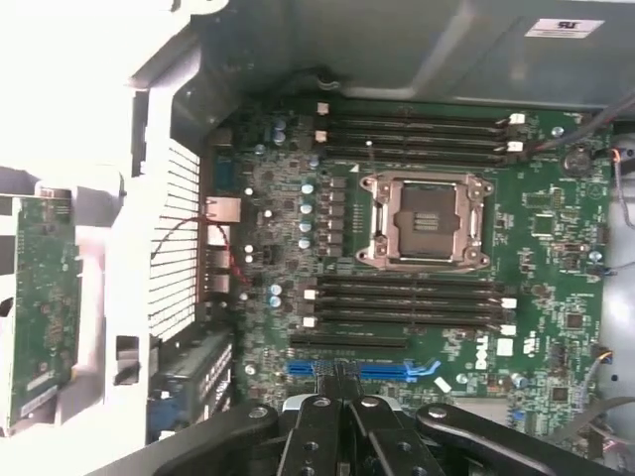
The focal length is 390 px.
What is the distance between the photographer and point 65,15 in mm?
314

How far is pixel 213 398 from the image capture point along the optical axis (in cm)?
24.7

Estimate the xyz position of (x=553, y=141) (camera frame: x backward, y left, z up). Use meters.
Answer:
(-0.265, -0.162, 0.070)

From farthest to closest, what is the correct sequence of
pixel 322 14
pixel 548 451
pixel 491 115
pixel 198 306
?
1. pixel 491 115
2. pixel 198 306
3. pixel 322 14
4. pixel 548 451

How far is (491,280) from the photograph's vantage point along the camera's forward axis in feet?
0.99

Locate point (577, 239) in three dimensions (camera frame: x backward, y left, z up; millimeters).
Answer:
(-303, -205, 3)

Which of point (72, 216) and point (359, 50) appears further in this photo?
point (72, 216)

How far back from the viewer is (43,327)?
0.865ft

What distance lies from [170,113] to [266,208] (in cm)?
14.0

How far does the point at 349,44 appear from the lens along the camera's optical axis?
0.738 ft

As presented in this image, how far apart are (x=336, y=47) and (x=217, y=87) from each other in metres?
0.08

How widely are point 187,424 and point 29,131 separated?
0.913ft

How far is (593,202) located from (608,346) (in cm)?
11.8

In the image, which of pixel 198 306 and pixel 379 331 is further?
pixel 379 331

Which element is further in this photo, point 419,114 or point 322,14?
point 419,114

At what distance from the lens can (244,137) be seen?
0.30 metres

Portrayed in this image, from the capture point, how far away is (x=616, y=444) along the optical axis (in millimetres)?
304

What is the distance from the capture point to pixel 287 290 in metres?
0.30

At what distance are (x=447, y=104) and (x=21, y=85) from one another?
0.34m

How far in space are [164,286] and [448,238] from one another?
20.6 centimetres

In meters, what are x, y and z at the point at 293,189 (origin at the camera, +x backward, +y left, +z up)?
(-0.301, 0.018, 0.041)

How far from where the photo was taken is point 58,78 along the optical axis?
1.036 feet

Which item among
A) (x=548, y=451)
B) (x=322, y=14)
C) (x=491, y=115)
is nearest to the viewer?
(x=548, y=451)
